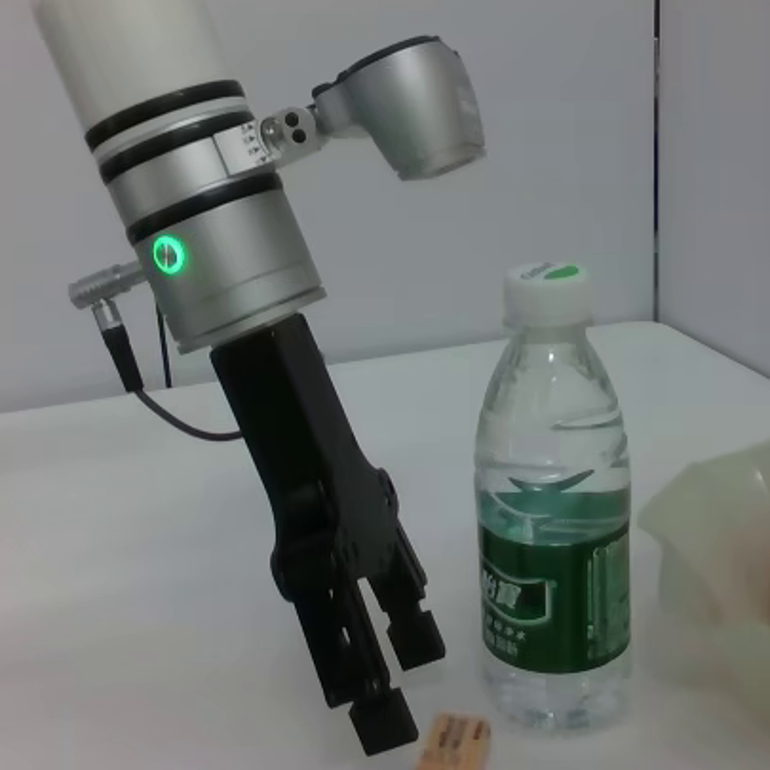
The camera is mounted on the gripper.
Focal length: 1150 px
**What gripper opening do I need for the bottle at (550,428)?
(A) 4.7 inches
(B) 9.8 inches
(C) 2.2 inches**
(C) 2.2 inches

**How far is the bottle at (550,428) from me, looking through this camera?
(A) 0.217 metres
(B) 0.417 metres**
(B) 0.417 metres

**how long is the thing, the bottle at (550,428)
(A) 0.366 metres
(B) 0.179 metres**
(B) 0.179 metres

